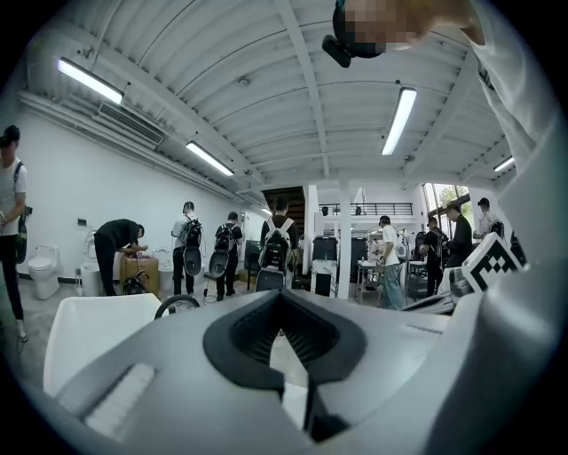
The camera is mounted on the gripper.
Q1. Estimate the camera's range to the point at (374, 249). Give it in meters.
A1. 2.75 m.

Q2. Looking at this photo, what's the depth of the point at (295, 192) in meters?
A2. 4.20 m.

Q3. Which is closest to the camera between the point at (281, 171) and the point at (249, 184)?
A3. The point at (281, 171).

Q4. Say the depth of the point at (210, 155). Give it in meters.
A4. 2.15 m.

